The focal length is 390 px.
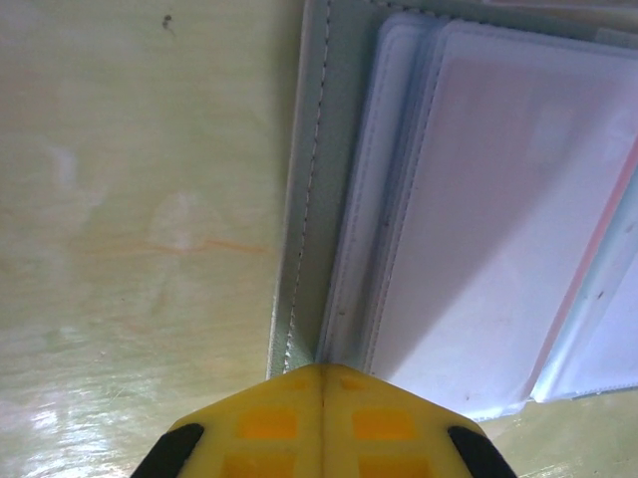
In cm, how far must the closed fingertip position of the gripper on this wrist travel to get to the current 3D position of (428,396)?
2.9

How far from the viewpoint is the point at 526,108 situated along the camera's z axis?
0.071 meters

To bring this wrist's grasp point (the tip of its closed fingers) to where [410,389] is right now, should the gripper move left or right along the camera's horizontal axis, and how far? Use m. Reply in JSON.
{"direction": "right", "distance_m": 0.021}

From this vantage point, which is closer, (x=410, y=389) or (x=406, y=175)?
(x=406, y=175)

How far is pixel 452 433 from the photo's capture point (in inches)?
2.43

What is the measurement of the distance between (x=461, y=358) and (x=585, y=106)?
61mm

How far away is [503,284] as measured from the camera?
0.088m

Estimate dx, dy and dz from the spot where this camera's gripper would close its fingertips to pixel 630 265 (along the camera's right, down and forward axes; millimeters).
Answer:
(80, -23, 6)

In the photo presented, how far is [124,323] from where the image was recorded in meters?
0.079

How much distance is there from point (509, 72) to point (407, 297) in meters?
0.046

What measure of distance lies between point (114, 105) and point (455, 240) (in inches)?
2.63

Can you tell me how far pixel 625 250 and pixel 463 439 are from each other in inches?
2.82

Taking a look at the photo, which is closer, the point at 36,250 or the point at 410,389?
the point at 36,250

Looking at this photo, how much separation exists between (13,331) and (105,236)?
0.027 m

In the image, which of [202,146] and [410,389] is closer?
[202,146]

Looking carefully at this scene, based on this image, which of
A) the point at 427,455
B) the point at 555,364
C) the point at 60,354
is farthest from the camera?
the point at 555,364

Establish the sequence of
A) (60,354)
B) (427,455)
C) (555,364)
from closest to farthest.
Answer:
1. (427,455)
2. (60,354)
3. (555,364)

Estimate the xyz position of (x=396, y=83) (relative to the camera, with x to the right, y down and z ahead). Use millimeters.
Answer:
(13, -26, 66)

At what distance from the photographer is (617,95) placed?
0.246 feet

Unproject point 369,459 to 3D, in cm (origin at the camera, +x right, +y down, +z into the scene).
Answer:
(0.7, 3.3, 5.8)

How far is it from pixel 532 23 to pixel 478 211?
3.6 centimetres

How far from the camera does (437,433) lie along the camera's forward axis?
62mm

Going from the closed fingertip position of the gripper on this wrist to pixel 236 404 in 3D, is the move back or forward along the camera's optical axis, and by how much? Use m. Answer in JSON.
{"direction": "back", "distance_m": 0.024}

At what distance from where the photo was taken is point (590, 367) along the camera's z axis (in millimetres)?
118

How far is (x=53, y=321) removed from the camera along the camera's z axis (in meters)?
0.075

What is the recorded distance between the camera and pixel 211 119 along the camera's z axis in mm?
67

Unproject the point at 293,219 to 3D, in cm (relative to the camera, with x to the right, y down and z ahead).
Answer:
(-0.5, -0.4, 7.9)
